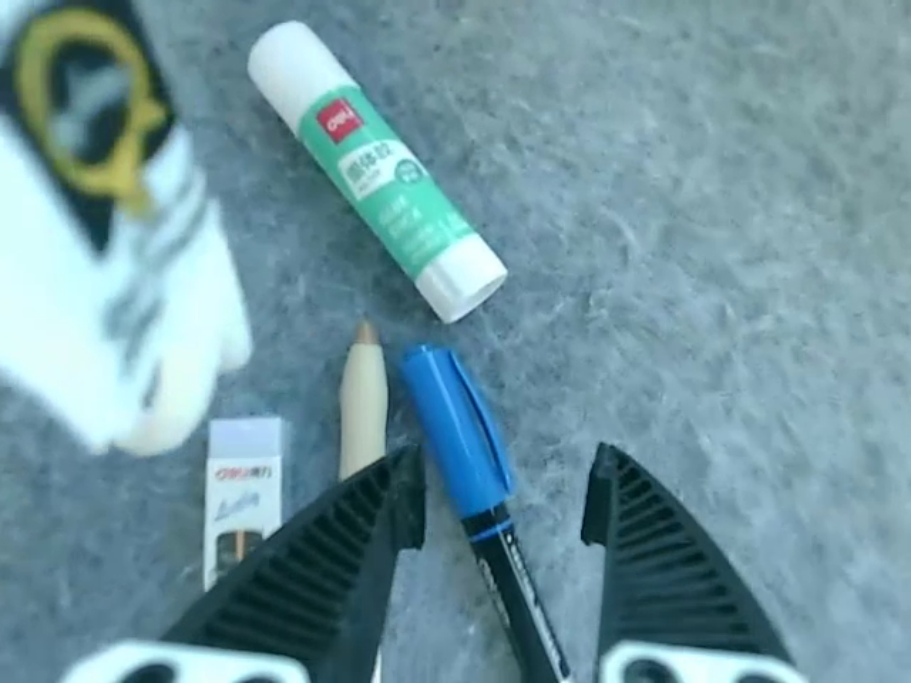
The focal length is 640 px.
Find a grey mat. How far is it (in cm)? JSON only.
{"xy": [712, 214], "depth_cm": 18.1}
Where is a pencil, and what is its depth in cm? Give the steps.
Location: (363, 400)
Edges: (340, 399), (387, 399)
Apparent size = 387 - 340 = 47 px
True size ≈ 1.1 cm
Depth = focal length * true size / apparent size = 640 * 1.1 / 47 = 15.0 cm
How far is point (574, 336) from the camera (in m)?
0.170
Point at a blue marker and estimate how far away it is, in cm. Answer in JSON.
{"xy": [463, 429], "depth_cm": 15.4}
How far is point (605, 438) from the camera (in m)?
0.165
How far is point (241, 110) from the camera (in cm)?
17.1
